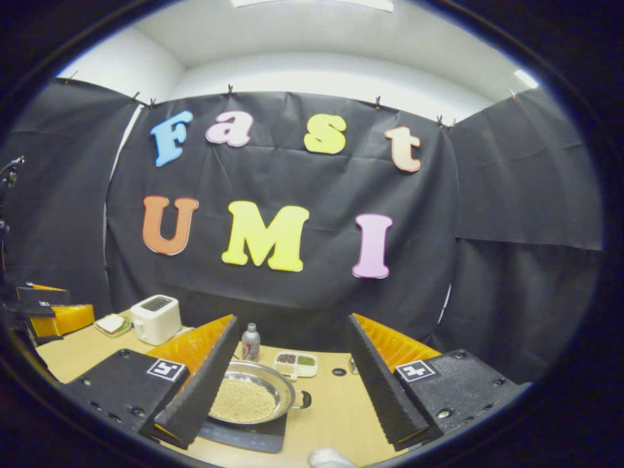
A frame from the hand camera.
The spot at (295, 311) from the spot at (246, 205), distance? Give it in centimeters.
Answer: 53.4 centimeters.
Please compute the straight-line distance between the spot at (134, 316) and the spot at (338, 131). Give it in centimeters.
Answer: 122.7 centimeters.
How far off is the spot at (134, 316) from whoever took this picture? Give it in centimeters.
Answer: 46.7 centimeters.
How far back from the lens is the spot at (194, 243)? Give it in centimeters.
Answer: 79.1 centimeters.
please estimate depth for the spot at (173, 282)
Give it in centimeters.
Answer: 76.3 centimeters.
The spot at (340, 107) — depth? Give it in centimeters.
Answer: 92.1 centimeters.
